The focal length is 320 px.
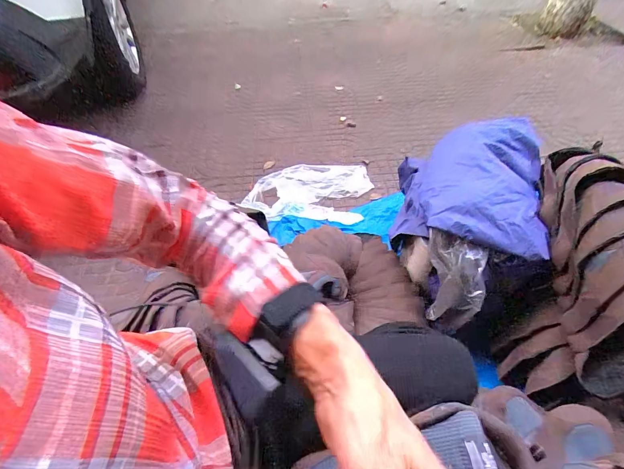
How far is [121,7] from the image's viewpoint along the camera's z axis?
150.4 cm

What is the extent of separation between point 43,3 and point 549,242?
1768 millimetres

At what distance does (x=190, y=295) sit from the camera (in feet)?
2.419

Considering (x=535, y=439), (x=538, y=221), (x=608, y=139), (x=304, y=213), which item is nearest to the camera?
(x=535, y=439)

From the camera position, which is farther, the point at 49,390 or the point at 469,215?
the point at 469,215

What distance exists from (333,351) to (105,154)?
202 millimetres

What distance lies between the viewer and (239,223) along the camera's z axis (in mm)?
270

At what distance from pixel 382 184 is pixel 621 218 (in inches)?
29.83

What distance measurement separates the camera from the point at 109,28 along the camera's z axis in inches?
54.96

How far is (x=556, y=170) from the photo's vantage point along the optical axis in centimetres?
66.0

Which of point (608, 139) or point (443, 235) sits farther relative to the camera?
point (608, 139)

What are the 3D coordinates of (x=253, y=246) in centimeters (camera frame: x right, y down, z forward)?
(-4.8, 1.0, 25.7)

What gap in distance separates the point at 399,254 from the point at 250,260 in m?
0.612

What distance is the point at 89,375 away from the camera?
0.157 m

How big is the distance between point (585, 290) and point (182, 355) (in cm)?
67.1

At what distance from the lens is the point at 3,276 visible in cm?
14.0

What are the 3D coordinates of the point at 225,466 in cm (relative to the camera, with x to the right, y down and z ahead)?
(-7.7, 20.6, 28.0)

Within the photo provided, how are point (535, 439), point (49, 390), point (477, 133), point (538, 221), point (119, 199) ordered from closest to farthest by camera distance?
1. point (49, 390)
2. point (119, 199)
3. point (535, 439)
4. point (538, 221)
5. point (477, 133)

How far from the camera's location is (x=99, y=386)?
0.525 ft

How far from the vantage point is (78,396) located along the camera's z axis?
149mm

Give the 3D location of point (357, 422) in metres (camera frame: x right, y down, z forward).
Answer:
(0.025, 0.103, 0.173)

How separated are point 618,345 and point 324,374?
24.24 inches

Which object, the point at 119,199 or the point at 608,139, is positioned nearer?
the point at 119,199
